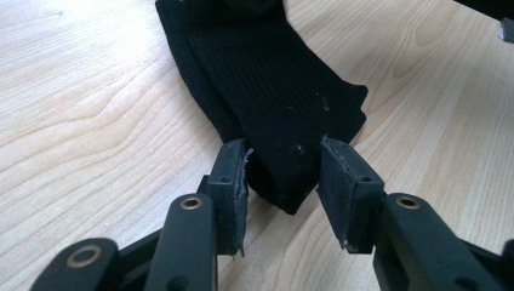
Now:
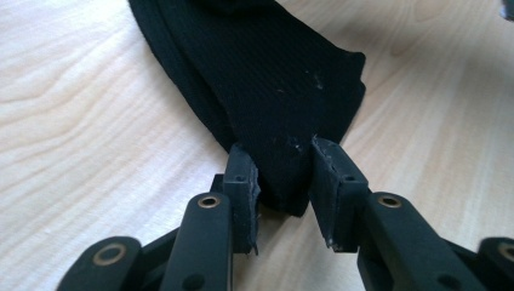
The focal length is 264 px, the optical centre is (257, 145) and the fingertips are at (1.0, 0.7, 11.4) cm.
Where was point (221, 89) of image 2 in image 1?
[236, 103]
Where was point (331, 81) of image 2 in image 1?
[336, 106]
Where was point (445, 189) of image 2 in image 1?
[443, 197]
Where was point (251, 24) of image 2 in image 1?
[268, 53]
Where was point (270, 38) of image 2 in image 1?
[285, 64]
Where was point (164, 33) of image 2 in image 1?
[190, 59]
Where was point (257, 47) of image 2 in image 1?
[273, 73]
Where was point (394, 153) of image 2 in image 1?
[396, 164]
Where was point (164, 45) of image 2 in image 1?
[189, 69]
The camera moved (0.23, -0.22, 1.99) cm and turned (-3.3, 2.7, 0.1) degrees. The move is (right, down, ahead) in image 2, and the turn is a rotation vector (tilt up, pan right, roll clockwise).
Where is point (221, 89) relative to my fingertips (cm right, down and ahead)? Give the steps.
Match in image 1: (236, 103)
Lens distortion: small
Corrected for the turn = (236, 103) rotated by (3.3, -2.7, -0.1) degrees = (223, 87)
Disparity in x = 223 - 221 = 2 px, too small to triangulate
Estimated depth ≈ 11.1 cm
Right of the camera = (x - centre x) * depth / focal length = (221 - 257) * 11.1 / 264 = -1.5 cm
Down from the camera = (y - centre y) * depth / focal length = (89 - 145) * 11.1 / 264 = -2.4 cm
Offset = (right, down, depth) - fingertips = (-1.5, -2.4, 11.1) - (1.0, 0.7, 11.4) = (-2.5, -3.1, -0.3) cm
Would the fingertips close on that exact spot? no
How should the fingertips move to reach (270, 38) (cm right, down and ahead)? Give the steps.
Match in image 1: (285, 64)
Lens distortion: small
Corrected for the turn = (285, 64) rotated by (3.3, -2.7, -0.1) degrees = (273, 47)
Disparity in y = 47 - 38 = 9 px, too small to triangulate
Estimated depth ≈ 14.4 cm
Right of the camera = (x - centre x) * depth / focal length = (270 - 257) * 14.4 / 264 = 0.7 cm
Down from the camera = (y - centre y) * depth / focal length = (38 - 145) * 14.4 / 264 = -5.8 cm
Offset = (right, down, depth) - fingertips = (0.7, -5.8, 14.4) - (1.0, 0.7, 11.4) = (-0.3, -6.5, 3.0) cm
Would the fingertips close on that exact spot? no
